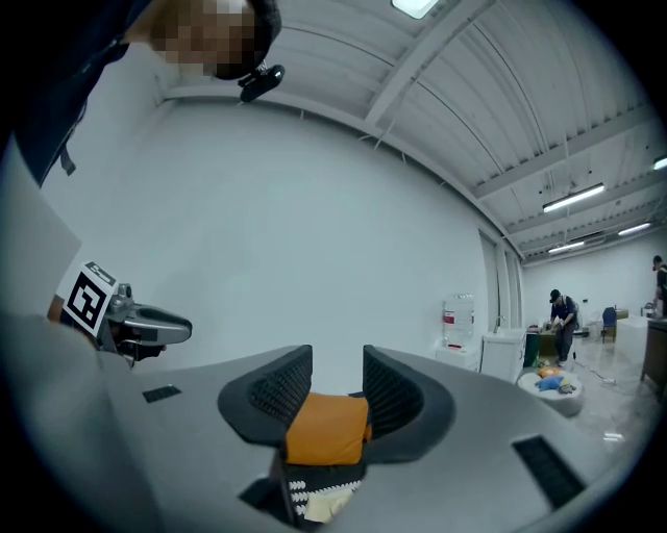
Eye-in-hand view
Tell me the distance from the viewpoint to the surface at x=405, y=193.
Around 4.5 ft
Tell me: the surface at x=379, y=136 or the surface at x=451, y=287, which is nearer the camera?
The surface at x=379, y=136
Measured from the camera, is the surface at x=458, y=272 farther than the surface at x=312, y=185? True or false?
True
